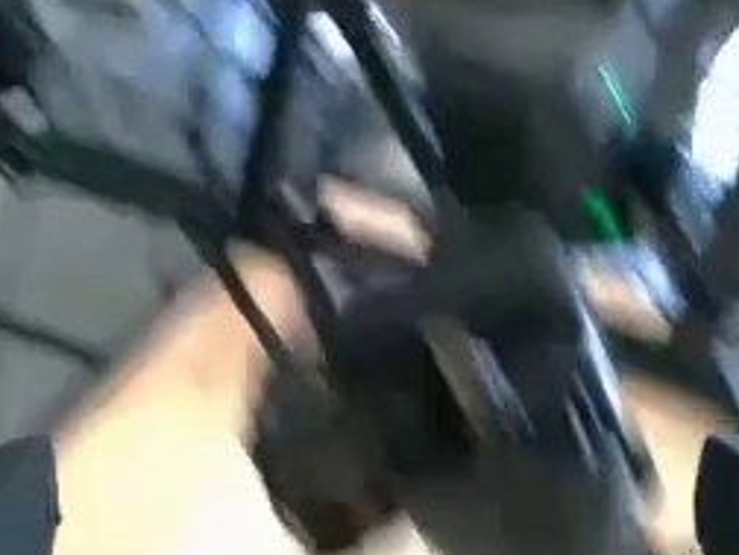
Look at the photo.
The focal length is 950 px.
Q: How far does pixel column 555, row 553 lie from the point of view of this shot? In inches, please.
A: 9.1
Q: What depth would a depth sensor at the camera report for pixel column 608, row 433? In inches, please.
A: 9.7
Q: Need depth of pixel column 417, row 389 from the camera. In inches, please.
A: 9.4
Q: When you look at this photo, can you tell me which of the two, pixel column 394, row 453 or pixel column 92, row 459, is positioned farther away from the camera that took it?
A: pixel column 92, row 459
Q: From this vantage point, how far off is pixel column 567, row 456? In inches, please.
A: 9.4
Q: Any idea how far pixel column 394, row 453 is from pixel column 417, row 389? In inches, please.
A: 1.0
